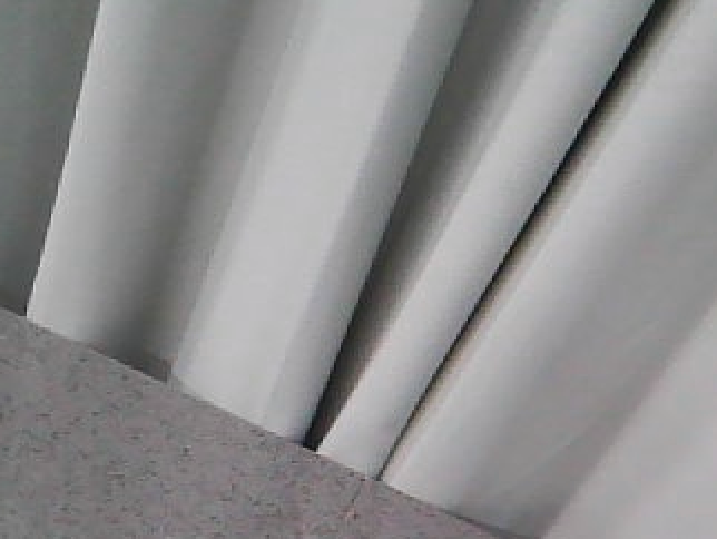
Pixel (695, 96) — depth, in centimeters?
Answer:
51.6 centimeters
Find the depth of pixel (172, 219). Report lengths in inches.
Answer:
26.3 inches
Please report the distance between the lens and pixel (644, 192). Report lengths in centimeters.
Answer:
54.7 centimeters
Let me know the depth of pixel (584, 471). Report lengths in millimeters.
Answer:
686 millimeters
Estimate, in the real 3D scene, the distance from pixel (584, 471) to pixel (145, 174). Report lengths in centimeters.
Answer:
32.1 centimeters
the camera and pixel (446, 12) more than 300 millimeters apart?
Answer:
yep
